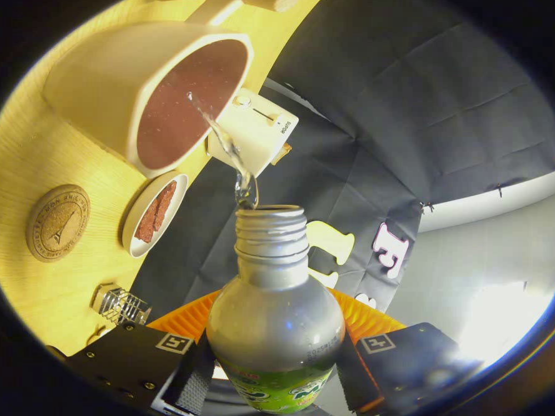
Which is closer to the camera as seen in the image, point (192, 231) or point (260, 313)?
point (260, 313)

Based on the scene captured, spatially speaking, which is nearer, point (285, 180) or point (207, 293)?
point (207, 293)

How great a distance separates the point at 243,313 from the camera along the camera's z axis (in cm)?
7.1

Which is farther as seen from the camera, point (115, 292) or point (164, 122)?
point (115, 292)

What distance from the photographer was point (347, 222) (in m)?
0.890

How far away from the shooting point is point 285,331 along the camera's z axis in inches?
2.53

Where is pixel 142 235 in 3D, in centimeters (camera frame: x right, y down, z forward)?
(-22.0, 5.0, 27.9)

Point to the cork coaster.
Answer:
[58,223]

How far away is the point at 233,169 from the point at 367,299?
3.173 ft

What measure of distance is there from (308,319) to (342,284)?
2.925 ft

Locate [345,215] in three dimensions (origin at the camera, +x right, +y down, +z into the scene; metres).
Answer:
(0.310, 0.037, 0.892)

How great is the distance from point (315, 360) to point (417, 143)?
123.8cm

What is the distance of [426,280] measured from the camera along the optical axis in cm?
153.4

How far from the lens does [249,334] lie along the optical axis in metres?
0.065

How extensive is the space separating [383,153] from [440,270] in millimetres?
1559

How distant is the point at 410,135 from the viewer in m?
0.873

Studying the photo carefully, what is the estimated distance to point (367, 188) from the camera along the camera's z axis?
99.0cm

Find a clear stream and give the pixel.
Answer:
(222, 139)

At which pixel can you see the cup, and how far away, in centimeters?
(147, 95), 3.3 centimeters

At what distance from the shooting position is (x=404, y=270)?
1083mm

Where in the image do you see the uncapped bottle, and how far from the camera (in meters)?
(275, 326), 0.065 meters
